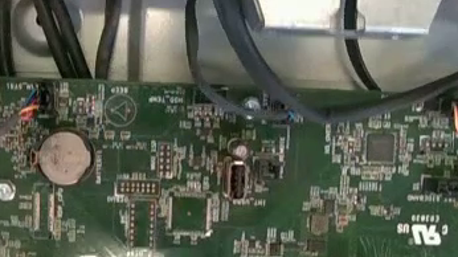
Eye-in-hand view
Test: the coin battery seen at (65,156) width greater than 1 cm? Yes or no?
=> Yes
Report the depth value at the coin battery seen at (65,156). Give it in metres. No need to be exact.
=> 0.20
